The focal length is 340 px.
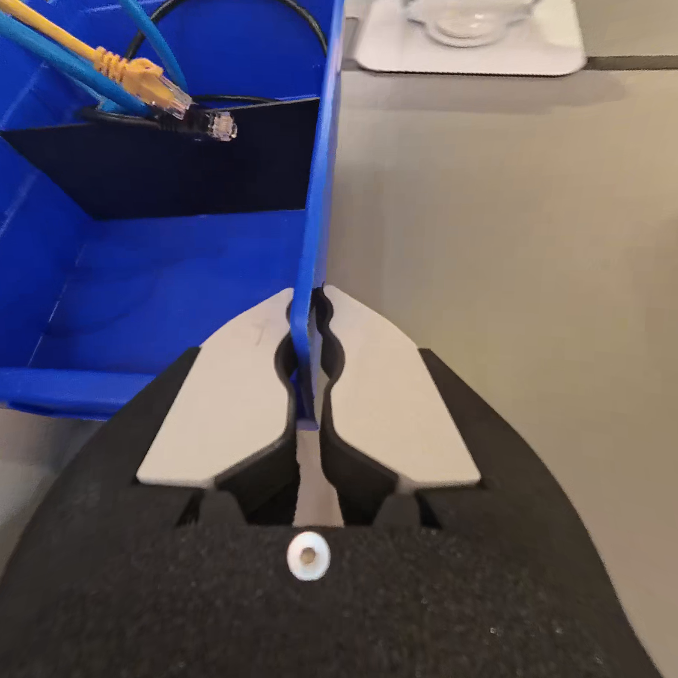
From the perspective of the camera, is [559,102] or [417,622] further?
[559,102]

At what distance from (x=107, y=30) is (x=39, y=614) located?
0.358 meters

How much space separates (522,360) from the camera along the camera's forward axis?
0.750 ft

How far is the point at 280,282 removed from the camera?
21.6cm

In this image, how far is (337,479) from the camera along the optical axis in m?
0.077

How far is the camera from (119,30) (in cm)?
23.3

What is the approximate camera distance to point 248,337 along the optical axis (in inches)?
3.82

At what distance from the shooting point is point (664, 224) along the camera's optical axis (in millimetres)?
267

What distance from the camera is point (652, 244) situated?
0.261 m

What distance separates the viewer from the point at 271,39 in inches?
9.43

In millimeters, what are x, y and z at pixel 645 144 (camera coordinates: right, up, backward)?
(256, 167, -302)

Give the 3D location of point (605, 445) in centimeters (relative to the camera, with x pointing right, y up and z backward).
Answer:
(14.5, -5.7, -20.8)

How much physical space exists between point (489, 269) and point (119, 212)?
27.6 cm

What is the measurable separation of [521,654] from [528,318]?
22.7cm

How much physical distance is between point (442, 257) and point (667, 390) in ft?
0.496

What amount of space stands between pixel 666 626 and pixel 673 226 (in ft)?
0.816

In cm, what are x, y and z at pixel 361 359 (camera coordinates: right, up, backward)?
(0.5, -0.5, -9.2)

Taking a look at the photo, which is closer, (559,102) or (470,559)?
(470,559)

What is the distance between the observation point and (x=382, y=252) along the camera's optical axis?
0.870ft
